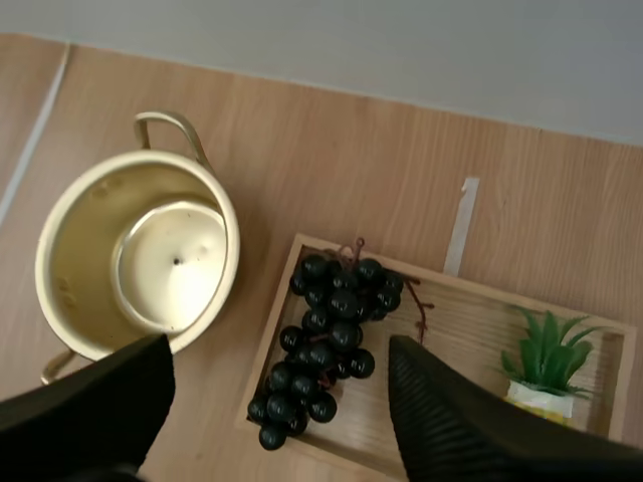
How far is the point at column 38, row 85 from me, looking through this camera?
roughly 43.5 centimeters
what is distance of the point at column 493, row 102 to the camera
roughly 32.8 centimeters
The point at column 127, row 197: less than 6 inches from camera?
no
